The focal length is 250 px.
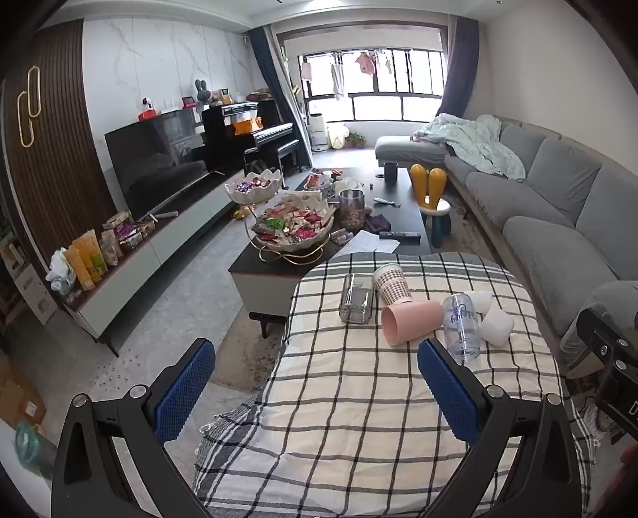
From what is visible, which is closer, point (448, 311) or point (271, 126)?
point (448, 311)

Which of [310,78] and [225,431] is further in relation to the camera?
[310,78]

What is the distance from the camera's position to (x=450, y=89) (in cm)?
215.5

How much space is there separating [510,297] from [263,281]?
73.7cm

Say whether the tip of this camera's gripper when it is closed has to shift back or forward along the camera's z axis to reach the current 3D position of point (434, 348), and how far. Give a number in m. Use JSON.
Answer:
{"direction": "back", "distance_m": 0.038}

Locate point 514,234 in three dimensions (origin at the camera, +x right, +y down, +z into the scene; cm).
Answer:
(94.2, -17.4, 87.3)

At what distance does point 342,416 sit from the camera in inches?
13.14

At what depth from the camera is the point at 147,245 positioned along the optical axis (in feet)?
4.060

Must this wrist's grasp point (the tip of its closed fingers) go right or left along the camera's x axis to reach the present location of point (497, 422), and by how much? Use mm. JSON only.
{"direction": "right", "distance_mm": 53}

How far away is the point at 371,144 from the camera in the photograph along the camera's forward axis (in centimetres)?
419.6

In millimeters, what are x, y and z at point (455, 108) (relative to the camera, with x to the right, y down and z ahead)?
(1812, -2127, 2295)

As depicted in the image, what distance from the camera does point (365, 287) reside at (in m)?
0.554

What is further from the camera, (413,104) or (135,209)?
(413,104)

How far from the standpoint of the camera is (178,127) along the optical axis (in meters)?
1.599

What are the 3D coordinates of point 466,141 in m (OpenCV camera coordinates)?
(1.429, -1.233, 1.778)

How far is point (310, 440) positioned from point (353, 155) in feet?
13.683

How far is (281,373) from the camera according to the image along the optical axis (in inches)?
16.03

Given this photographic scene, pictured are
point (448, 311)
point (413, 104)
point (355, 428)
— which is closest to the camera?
point (355, 428)

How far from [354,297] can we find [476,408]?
0.444 metres

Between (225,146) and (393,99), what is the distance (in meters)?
3.360

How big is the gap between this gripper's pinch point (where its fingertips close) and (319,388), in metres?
0.297

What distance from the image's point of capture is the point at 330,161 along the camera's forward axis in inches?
138.93

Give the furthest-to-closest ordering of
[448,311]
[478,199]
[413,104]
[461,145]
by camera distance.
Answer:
[413,104], [461,145], [478,199], [448,311]

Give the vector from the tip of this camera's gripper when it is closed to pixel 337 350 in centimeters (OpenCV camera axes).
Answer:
(3.9, 11.3, 30.5)

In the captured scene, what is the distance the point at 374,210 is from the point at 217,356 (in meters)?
0.979

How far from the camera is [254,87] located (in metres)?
2.763

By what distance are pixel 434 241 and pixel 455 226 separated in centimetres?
36.7
